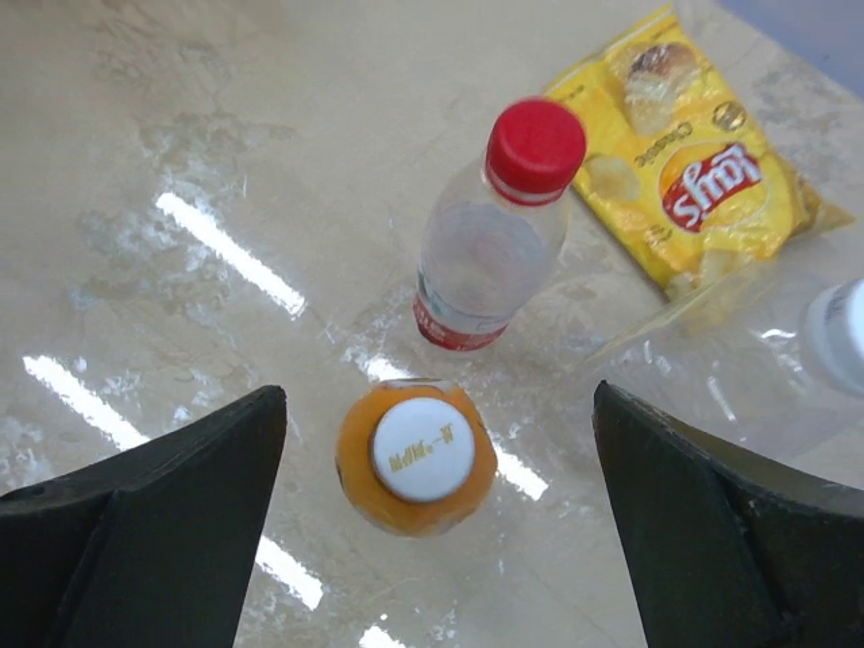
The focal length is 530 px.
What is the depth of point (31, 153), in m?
0.389
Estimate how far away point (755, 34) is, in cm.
49.7
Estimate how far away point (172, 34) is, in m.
0.426
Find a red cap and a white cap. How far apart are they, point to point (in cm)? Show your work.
Red cap: pixel (536, 146), depth ≈ 17.0 cm
White cap: pixel (423, 451), depth ≈ 17.8 cm
Difference across the image ≈ 10.6 cm
Depth difference = 17.8 - 17.0 = 0.8 cm
Straight-line distance = √(difference across the image² + depth difference²) = √(10.6² + 0.8²) = 10.6 cm
